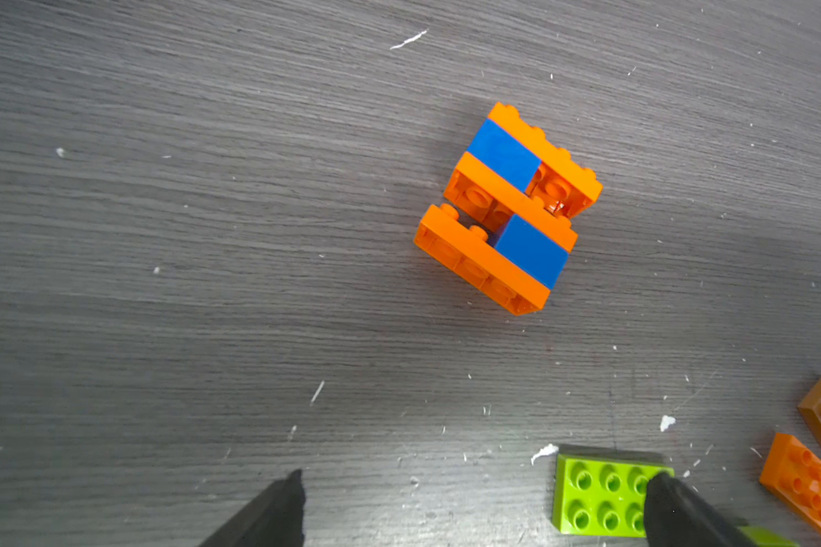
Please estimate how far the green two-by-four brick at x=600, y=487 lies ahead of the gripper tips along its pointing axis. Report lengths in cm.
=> Something like 6 cm.
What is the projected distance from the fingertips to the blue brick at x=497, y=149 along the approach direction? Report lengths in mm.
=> Close to 114 mm.
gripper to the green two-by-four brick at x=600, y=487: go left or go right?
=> Right, as far as I can tell.
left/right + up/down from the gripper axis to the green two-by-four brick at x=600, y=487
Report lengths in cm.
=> The gripper should go 7 cm to the right and 7 cm down.
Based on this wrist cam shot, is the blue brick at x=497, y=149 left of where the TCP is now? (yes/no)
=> no
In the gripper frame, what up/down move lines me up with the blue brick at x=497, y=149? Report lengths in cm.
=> For the arm to point straight at the blue brick at x=497, y=149, its up/down shift in the end effector's frame is 7 cm up.
